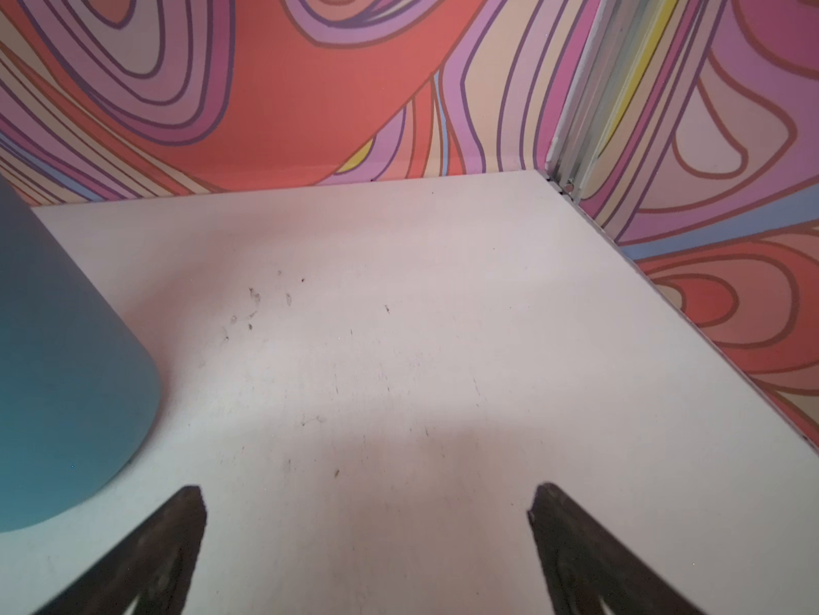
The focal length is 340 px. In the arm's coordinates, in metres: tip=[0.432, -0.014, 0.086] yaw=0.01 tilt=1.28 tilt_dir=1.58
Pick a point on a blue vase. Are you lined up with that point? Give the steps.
Blue vase: at (2, 372)
Spot straight below the gripper: (366, 568)
Offset right in the picture ≈ -0.121 m
Offset up in the picture ≈ 0.037 m
Picture right, in the arm's axes = (cos(yaw), sin(yaw)) = (cos(0.01), sin(0.01)) = (1.000, 0.010)
Picture up, in the arm's axes = (-sin(yaw), cos(yaw)) = (-0.010, 1.000)
Move = offset right × picture right + offset up × picture up = -0.121 × (1.000, 0.010) + 0.037 × (-0.010, 1.000) = (-0.121, 0.036) m
Target = tip + move = (0.432, -0.014) + (-0.121, 0.036) = (0.311, 0.022) m
Length of the move = √((-0.121)² + 0.036²) = 0.126 m
Lined up (within 0.02 m)? 0.126 ≥ 0.02, so no
